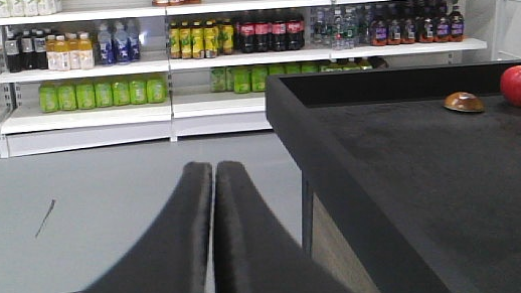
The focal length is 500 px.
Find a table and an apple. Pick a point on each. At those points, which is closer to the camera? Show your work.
Table: at (416, 181), depth: about 73.5 cm
Apple: at (519, 87), depth: about 101.1 cm
Compare the depths: 73.5 < 101.1
Closer: table
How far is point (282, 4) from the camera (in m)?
2.678
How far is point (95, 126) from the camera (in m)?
2.611
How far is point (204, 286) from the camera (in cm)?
7.1
